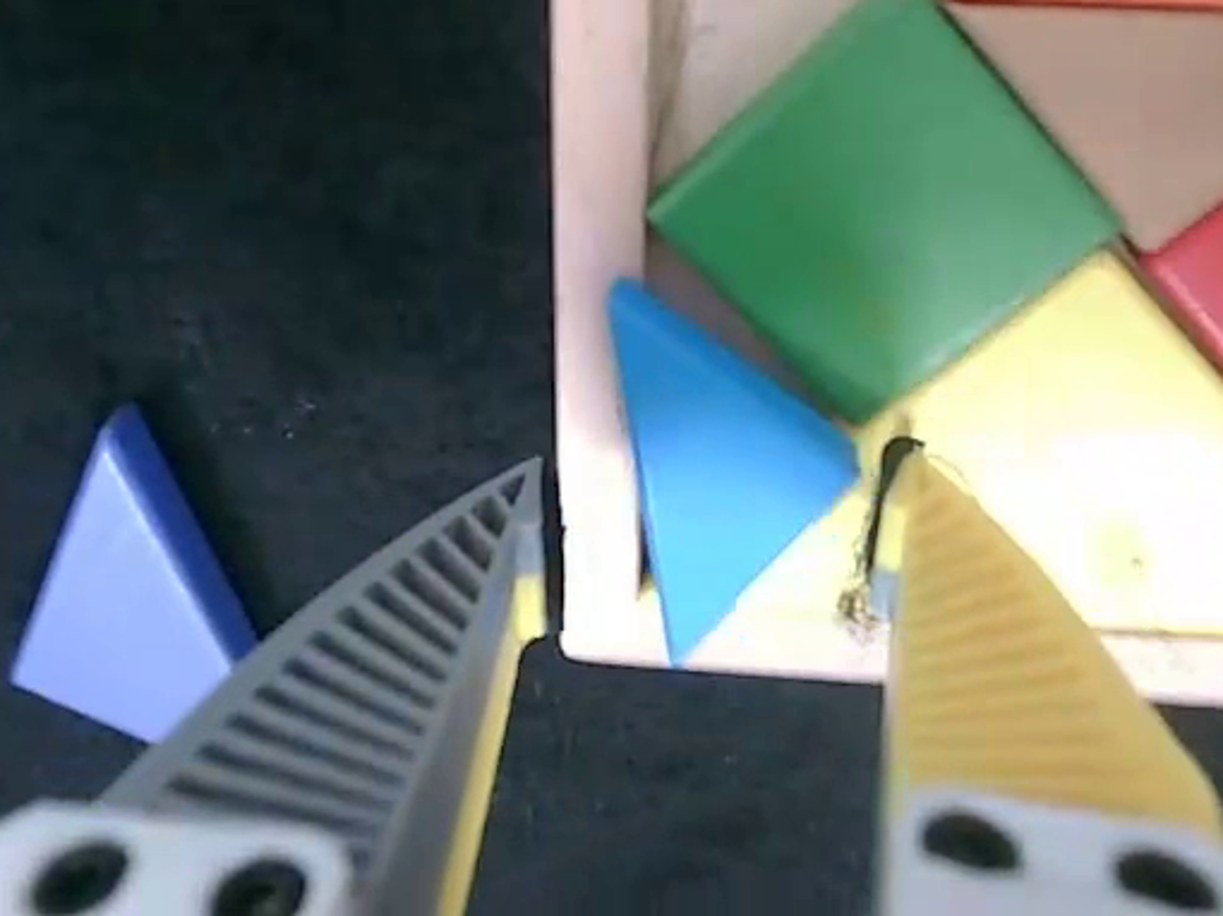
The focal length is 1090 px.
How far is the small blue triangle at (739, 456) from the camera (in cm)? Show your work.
Physical size: about 2.4 cm
Opposite edges: (635, 474), (848, 439)
Size in pixels = sqrt((848 - 635)^2 + (474 - 439)^2) = 216 px
Depth = focal length * physical size / size in pixels = 1090 * 2.4 / 216 = 12.1 cm
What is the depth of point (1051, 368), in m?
0.123
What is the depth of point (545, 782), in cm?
16.2
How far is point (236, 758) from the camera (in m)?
0.084
